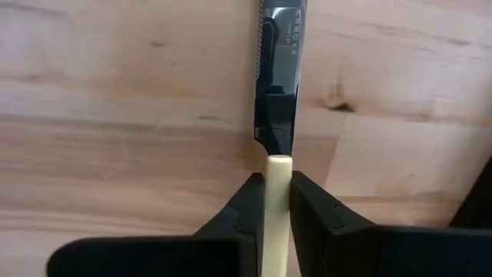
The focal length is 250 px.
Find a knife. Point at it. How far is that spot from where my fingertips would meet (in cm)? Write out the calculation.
Where the fingertips would meet: at (274, 182), depth ≈ 10.9 cm
Knife: at (282, 12), depth ≈ 8.2 cm
Ahead = object depth − fingertip depth = 8.2 − 10.9 = -2.7 cm
Right of the fingertips ≈ 0.0 cm
Down from the fingertips ≈ -6.0 cm
Total distance = √(ahead² + right² + down²) = √((-2.7)² + 0.0² + (-6.0)²) = 6.6 cm
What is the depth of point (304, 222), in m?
0.076
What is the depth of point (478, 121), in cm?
12.5
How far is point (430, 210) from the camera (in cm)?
14.7
